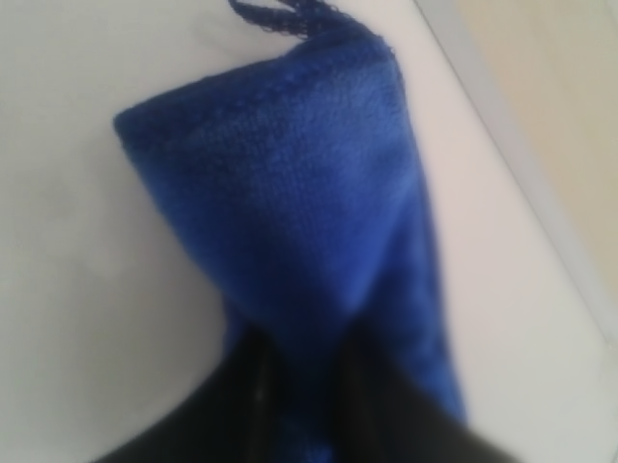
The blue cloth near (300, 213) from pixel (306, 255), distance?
0.008 metres.
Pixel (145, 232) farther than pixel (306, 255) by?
0.032 metres.
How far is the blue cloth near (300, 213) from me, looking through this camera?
0.086 metres.
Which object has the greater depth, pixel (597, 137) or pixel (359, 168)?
Pixel (597, 137).
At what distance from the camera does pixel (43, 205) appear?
0.109 metres.
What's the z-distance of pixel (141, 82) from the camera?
0.119 metres.
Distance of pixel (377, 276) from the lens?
0.104 metres.
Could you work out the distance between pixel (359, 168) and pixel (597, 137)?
0.196 metres.
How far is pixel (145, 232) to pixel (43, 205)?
0.023 metres.
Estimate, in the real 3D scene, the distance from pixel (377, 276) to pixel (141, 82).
0.074 metres.
